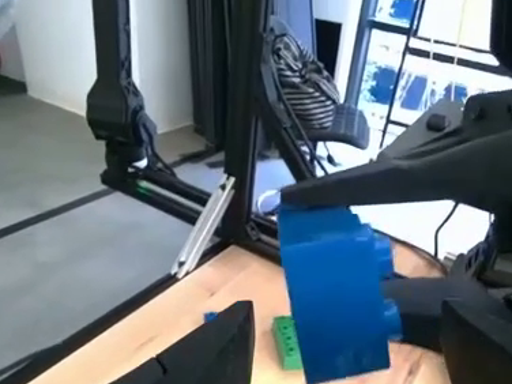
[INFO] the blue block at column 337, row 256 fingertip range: 2 centimetres.
